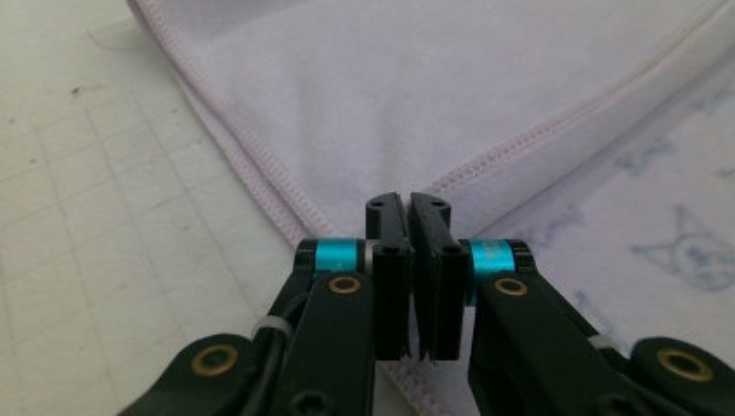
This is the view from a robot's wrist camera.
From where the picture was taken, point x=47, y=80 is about 18 centimetres away.
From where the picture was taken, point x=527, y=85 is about 17 centimetres away.
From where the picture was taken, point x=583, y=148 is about 14 centimetres away.
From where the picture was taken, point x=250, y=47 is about 19 centimetres away.
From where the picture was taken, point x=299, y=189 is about 13 centimetres away.
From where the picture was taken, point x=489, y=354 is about 7 centimetres away.
